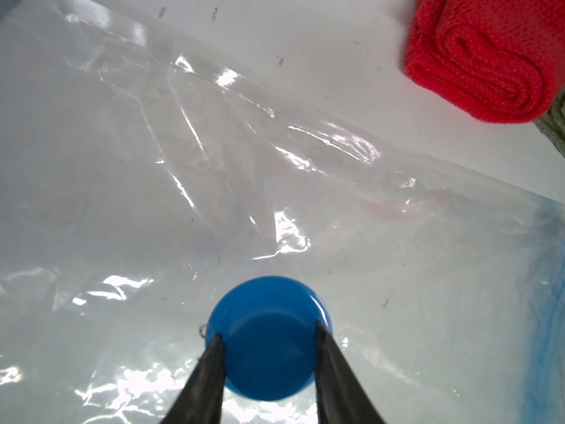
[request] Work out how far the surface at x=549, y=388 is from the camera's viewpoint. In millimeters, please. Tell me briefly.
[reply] In camera coordinates, the surface at x=549, y=388 has a depth of 214 mm.
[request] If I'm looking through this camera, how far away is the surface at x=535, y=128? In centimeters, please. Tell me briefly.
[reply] The camera is separated from the surface at x=535, y=128 by 24.3 cm.
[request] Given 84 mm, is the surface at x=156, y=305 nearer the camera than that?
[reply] Nope
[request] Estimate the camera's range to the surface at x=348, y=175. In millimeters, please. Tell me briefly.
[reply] The estimated depth of the surface at x=348, y=175 from the camera is 194 mm.
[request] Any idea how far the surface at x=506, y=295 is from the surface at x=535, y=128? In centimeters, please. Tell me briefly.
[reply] The 3D distance between the surface at x=506, y=295 and the surface at x=535, y=128 comes to 15.4 cm.
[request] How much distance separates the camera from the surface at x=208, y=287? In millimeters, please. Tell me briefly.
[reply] The distance from the camera to the surface at x=208, y=287 is 165 mm.
